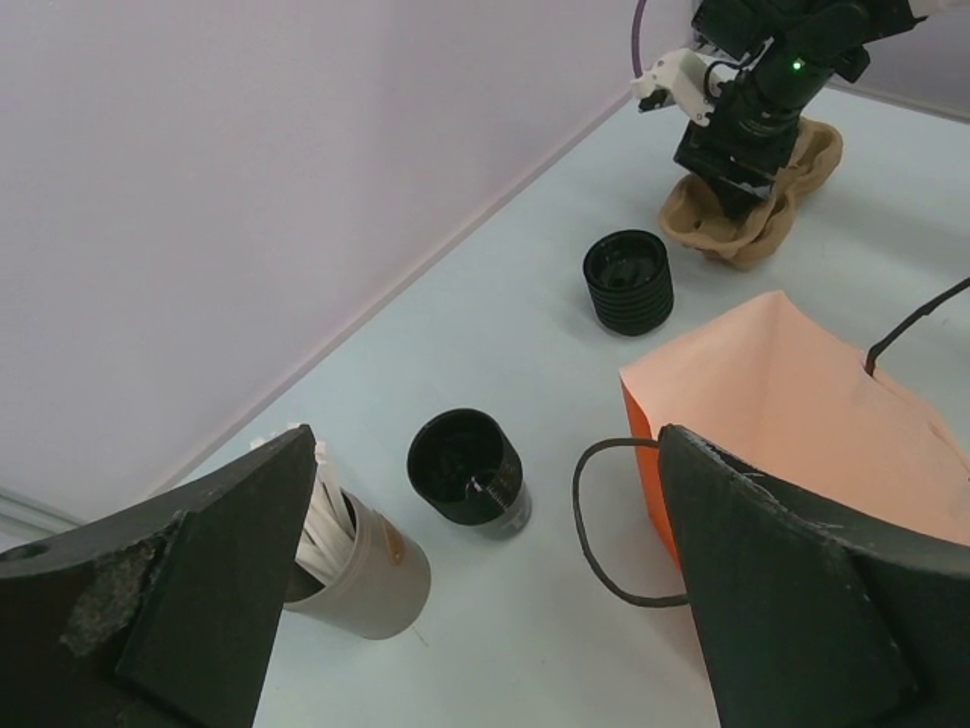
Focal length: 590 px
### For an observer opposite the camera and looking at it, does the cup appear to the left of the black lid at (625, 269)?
No.

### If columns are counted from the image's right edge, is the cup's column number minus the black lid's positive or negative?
Positive.

